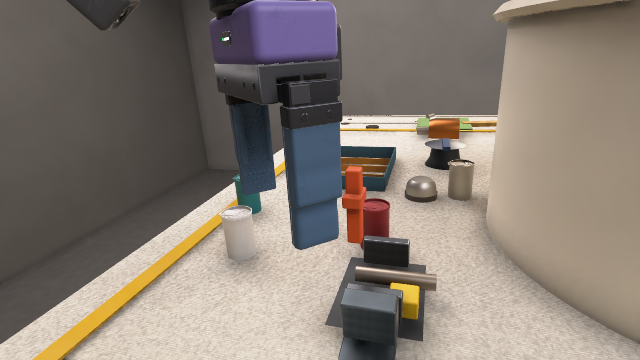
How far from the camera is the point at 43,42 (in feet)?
6.266

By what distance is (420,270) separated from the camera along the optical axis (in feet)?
1.307

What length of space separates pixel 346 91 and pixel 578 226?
2.569 meters

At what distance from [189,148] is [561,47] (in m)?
3.111

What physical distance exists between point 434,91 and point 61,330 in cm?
261.6

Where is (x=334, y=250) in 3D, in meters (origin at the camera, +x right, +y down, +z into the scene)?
(0.018, 0.088, 0.448)

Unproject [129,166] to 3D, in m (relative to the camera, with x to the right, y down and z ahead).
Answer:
(-1.323, -0.094, 2.498)

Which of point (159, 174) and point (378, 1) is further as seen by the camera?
point (159, 174)

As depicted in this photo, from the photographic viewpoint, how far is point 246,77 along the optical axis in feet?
0.648

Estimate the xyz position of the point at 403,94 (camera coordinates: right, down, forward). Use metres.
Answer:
(0.619, -0.633, 2.664)

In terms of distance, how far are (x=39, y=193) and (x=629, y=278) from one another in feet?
7.874

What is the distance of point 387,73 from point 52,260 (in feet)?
7.902

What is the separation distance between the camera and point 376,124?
3.775 feet

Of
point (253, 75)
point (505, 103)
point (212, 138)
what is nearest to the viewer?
point (253, 75)

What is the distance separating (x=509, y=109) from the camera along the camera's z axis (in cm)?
39.7

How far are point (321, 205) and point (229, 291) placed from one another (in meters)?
0.225

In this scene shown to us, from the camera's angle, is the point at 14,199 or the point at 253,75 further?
the point at 14,199

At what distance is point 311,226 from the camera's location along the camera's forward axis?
208 millimetres

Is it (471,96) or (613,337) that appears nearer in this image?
(613,337)

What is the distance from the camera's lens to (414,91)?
8.643ft

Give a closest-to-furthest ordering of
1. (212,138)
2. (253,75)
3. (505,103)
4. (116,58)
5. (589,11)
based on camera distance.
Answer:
(253,75) < (589,11) < (505,103) < (116,58) < (212,138)

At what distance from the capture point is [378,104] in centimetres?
274.1

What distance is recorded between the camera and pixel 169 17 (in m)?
2.801
